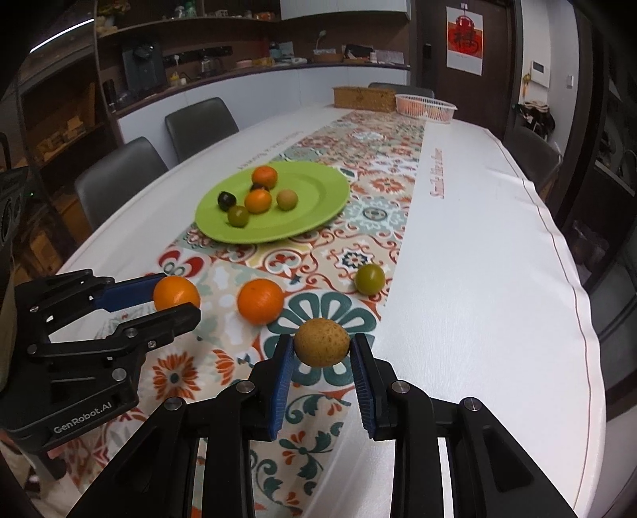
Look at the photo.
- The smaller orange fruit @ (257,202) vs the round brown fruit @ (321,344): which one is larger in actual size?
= smaller orange fruit
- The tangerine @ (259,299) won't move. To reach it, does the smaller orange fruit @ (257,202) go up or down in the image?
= down
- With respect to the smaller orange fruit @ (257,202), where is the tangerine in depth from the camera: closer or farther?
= closer
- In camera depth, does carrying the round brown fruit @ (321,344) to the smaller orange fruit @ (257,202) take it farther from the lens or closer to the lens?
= farther
